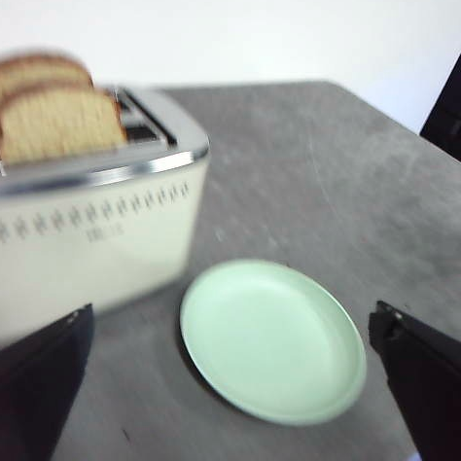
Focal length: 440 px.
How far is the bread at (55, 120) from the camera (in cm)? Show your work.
Physical span ~ 5.6 cm
Edge pixels: (49, 82), (61, 155)
Span in the image = sqrt((61 - 49)**2 + (155 - 82)**2) = 74 px
Depth = focal length * physical span / span in the image = 440 * 5.6 / 74 = 33.3 cm
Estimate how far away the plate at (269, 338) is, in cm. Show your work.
Physical span ~ 21.2 cm
Edge pixels: (203, 272), (342, 411)
Span in the image = sqrt((342 - 203)**2 + (411 - 272)**2) = 197 px
Depth = focal length * physical span / span in the image = 440 * 21.2 / 197 = 47.4 cm
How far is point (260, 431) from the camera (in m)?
0.41
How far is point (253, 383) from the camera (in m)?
0.44
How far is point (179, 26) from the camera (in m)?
0.88
